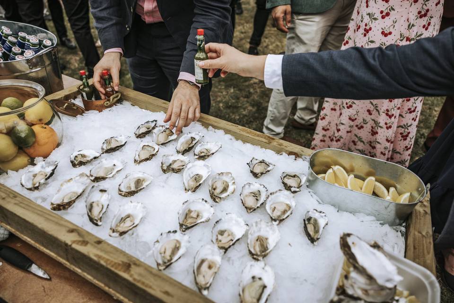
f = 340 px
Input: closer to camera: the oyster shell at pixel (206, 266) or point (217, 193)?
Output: the oyster shell at pixel (206, 266)
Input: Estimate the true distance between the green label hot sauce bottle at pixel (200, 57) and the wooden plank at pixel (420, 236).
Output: ~61.5 centimetres
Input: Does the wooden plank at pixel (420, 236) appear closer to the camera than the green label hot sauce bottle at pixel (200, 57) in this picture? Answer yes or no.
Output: yes
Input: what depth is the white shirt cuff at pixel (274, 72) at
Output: ~68.8 centimetres
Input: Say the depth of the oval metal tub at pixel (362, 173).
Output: ~70.9 centimetres
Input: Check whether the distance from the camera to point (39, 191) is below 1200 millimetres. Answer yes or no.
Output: yes
